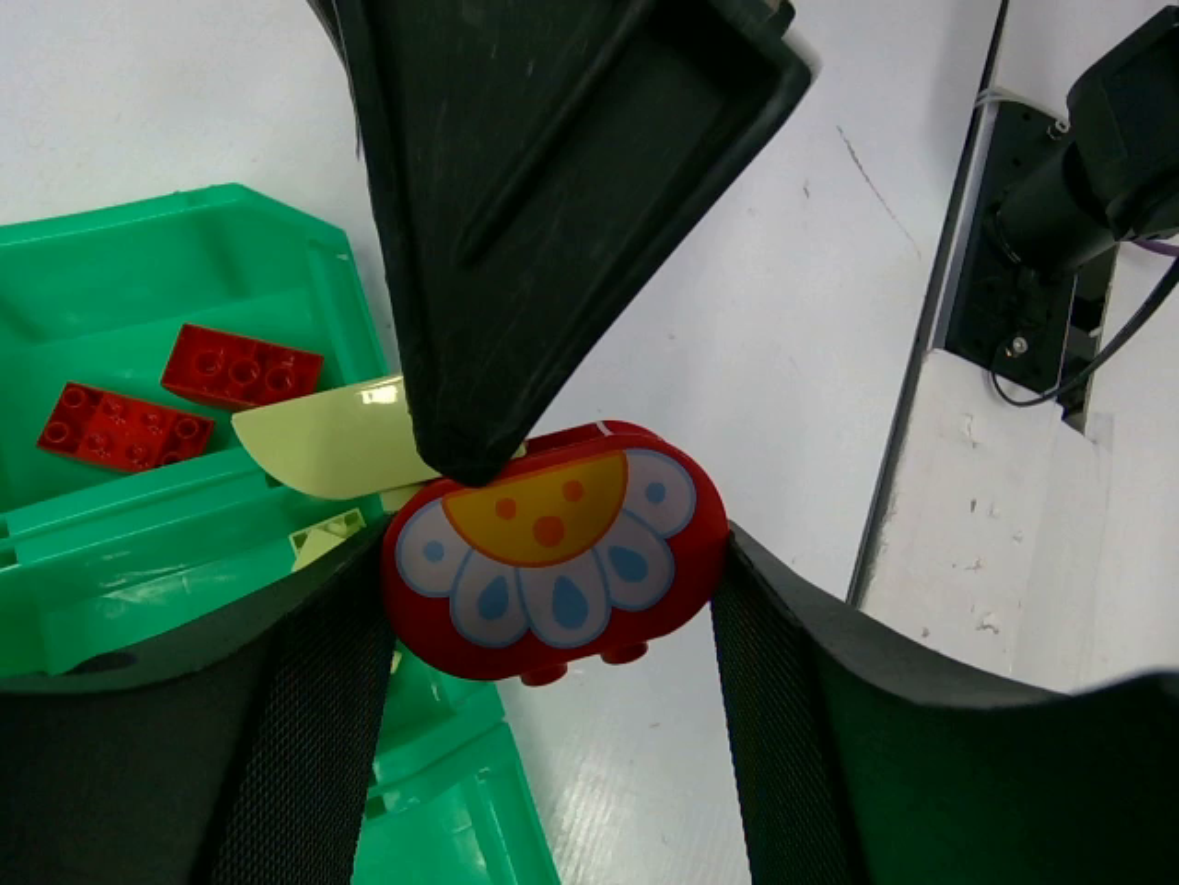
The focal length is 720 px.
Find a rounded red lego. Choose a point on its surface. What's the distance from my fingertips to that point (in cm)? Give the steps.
Where the fingertips would meet: pixel (558, 533), depth ≈ 14.9 cm
Rounded red lego: pixel (586, 554), depth ≈ 12.5 cm
Forward = object depth - fingertip depth = 12.5 - 14.9 = -2.4 cm
Right of the fingertips ≈ 0.6 cm
Down from the fingertips ≈ 0.1 cm
Total distance = √(forward² + right² + down²) = √((-2.4)² + 0.6² + 0.1²) = 2.5 cm
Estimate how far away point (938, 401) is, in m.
0.416
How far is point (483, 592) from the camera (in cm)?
12.4
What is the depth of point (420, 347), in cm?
10.6
